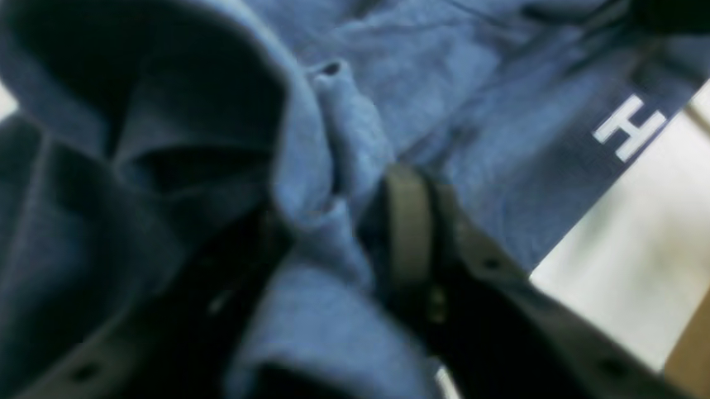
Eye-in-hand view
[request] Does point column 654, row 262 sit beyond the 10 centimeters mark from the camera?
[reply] Yes.
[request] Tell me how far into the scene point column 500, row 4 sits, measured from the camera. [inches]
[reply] About 7.8 inches.
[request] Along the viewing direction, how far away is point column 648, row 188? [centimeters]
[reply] About 23.1 centimeters.
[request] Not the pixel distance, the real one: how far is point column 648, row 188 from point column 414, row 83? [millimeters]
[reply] About 144 millimeters.
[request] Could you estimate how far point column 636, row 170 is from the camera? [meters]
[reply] About 0.229 meters.
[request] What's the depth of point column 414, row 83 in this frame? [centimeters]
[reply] About 18.0 centimeters.
